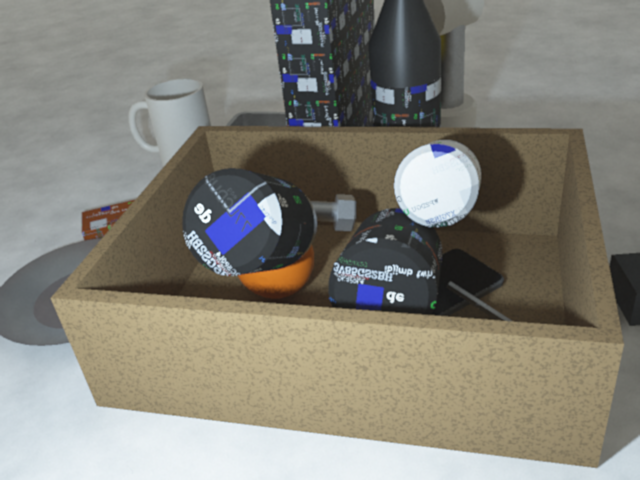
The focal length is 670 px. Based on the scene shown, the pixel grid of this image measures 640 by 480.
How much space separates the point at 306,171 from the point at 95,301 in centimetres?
30.3

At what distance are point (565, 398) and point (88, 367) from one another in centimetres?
36.4

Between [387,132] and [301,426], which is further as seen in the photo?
[387,132]

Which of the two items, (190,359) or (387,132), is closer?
(190,359)

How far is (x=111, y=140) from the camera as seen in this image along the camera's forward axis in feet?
3.36

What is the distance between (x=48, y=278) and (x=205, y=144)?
224mm

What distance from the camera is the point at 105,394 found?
556mm

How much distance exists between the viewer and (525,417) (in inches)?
18.04

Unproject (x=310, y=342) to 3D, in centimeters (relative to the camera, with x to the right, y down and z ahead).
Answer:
(-0.7, 7.2, 46.5)

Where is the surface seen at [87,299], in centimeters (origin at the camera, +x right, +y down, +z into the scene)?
(-17.3, 4.4, 49.5)

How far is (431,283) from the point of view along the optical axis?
501mm

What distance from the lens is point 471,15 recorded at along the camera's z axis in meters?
0.85

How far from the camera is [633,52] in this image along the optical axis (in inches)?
43.46

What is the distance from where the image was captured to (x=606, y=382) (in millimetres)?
424

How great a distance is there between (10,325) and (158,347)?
231mm

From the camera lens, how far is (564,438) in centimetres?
46.1

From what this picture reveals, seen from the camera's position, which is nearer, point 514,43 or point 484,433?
point 484,433
